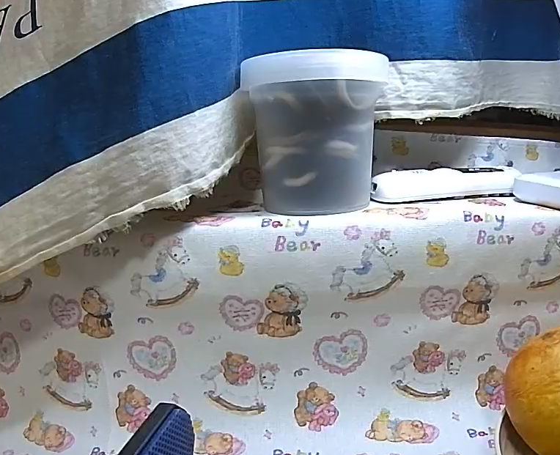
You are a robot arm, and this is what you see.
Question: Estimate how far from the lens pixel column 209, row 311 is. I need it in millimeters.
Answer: Looks like 289 mm.

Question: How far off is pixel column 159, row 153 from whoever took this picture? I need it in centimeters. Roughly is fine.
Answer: Estimated at 25 cm.

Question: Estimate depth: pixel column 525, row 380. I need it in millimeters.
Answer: 209 mm or so.

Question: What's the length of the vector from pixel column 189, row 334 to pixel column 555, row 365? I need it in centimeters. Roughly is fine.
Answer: Looks like 23 cm.

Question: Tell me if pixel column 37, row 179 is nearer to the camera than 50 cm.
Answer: Yes

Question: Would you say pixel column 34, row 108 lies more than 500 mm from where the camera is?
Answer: No

